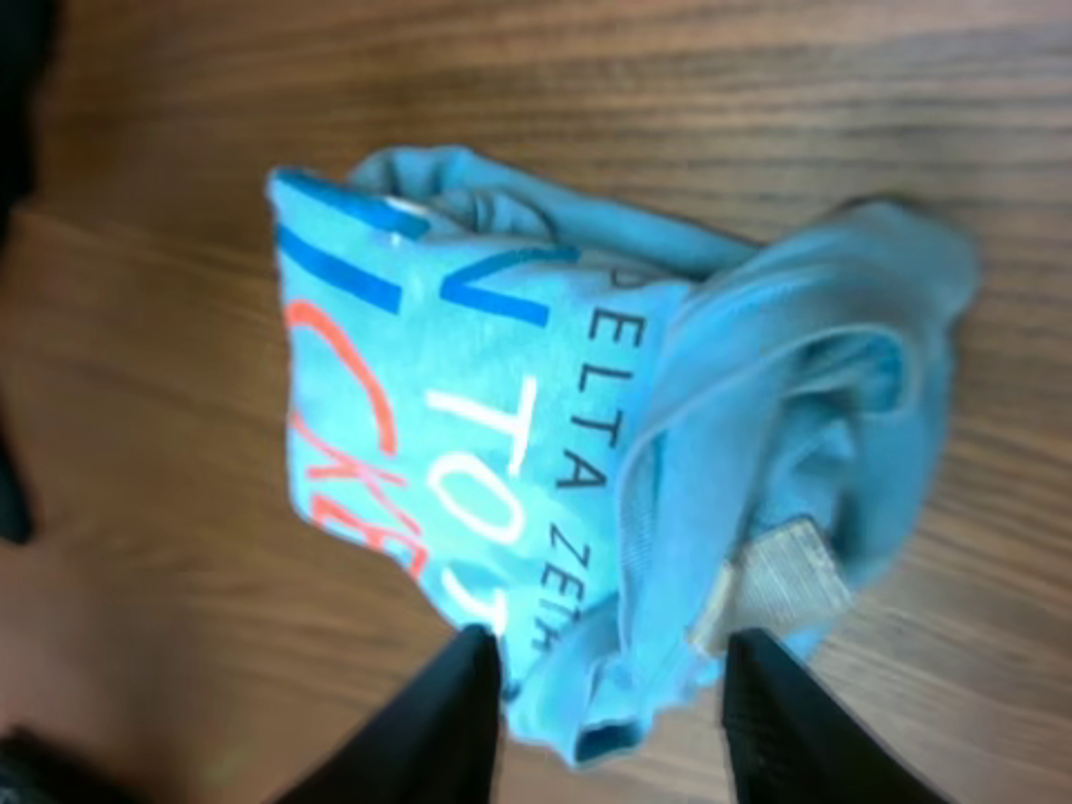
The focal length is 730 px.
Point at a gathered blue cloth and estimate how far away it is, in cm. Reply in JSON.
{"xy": [608, 387], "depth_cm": 19.6}
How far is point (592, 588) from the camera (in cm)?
21.7
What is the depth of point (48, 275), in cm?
35.5
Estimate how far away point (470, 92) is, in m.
0.246
